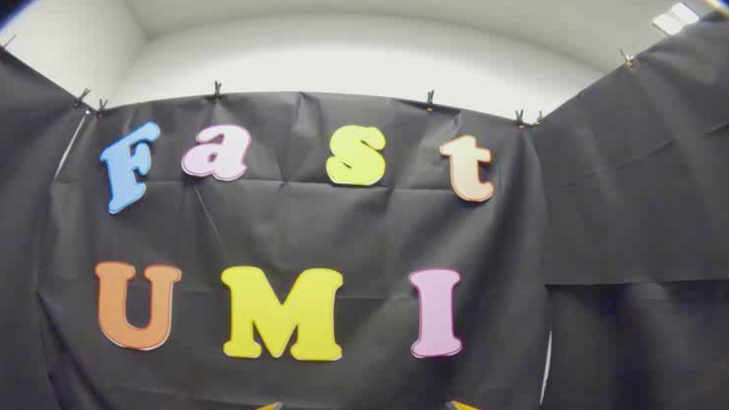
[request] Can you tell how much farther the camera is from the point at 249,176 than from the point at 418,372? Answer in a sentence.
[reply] The depth offset of the point at 249,176 relative to the point at 418,372 is 160 millimeters.
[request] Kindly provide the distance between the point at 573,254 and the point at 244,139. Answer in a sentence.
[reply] The point at 244,139 lies at a distance from the point at 573,254 of about 1151 millimeters.
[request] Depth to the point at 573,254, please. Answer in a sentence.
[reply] Measured from the camera, the point at 573,254 is 823 millimeters away.
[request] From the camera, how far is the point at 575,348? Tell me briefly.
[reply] The point at 575,348 sits 695 millimeters from the camera.
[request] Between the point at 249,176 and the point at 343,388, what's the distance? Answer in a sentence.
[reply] The Euclidean distance from the point at 249,176 to the point at 343,388 measures 803 millimeters.
